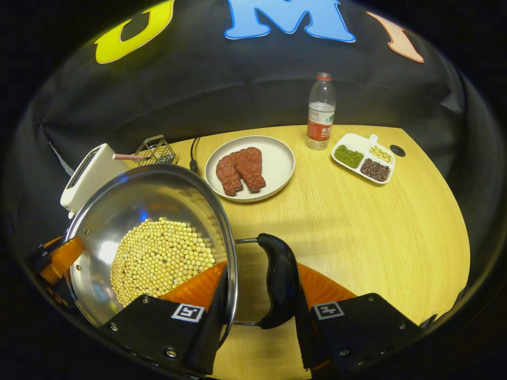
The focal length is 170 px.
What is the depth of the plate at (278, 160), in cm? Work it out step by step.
Physical size ≈ 20.8 cm
Opposite edges: (204, 168), (294, 168)
Size in the image = 294 − 204 = 90 px
Distance from the camera = focal length × physical size ÷ size in the image = 170 × 20.8 ÷ 90 = 39.3 cm
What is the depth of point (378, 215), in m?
0.272
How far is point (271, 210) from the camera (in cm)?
32.7
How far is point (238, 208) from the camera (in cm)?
34.2
